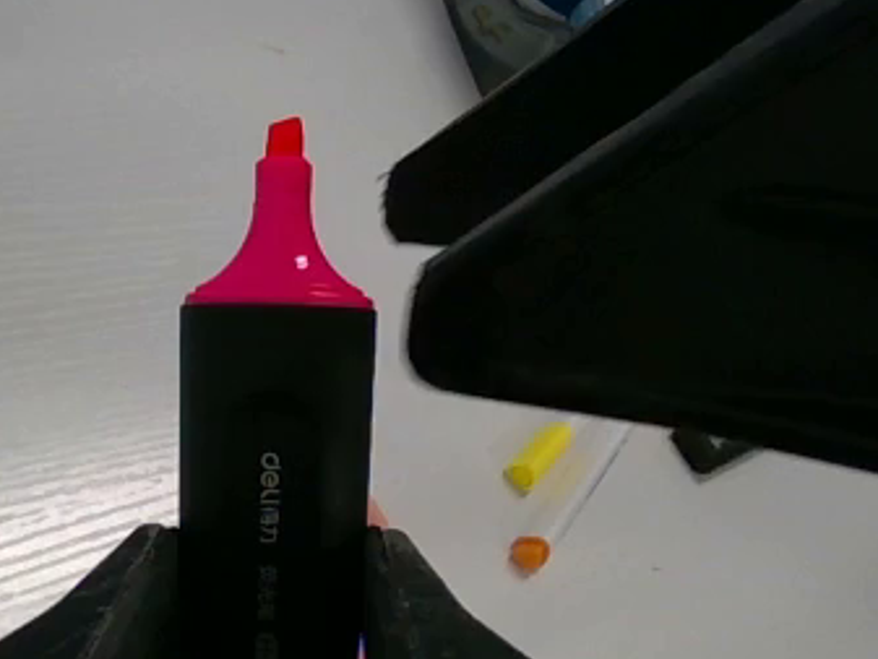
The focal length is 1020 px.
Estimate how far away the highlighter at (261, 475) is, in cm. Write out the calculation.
Actual size: about 2.5 cm
Opposite edges: (181, 475), (368, 475)
Size in the image = 368 - 181 = 187 px
Distance = focal length * actual size / size in the image = 1020 * 2.5 / 187 = 13.6 cm
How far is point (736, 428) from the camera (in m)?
0.101
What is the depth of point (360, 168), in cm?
41.5
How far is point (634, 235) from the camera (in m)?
0.097
